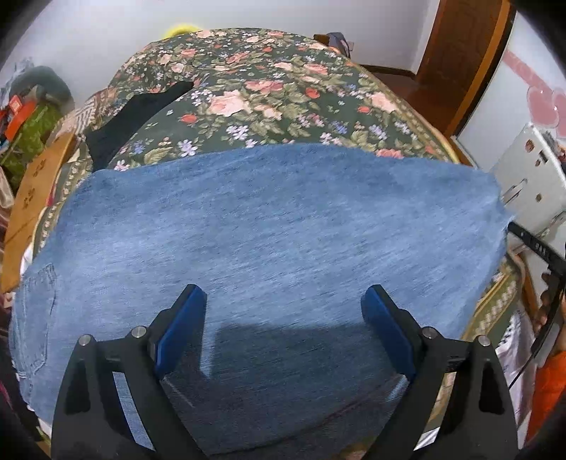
Along the optical axis, what's the offset from the spot at pixel (232, 286) to the floral cover seen at (268, 95), in m? Round it.
=> 0.15 metres.
Along the optical axis, what's the offset from the spot at pixel (261, 356) to the spot at pixel (181, 111), in m? Round it.
=> 0.13 metres.
Along the optical axis, what's the offset from the spot at pixel (166, 185) to the dark garment seen at (134, 117), in m? Round it.
=> 0.18 metres.
Along the optical axis, what's the offset from the spot at pixel (284, 232) to the spot at pixel (337, 56), in m? Round it.
=> 0.25 metres.
depth from camera for the spot at pixel (365, 264)
Use m. Round it.
=> 0.13 metres.
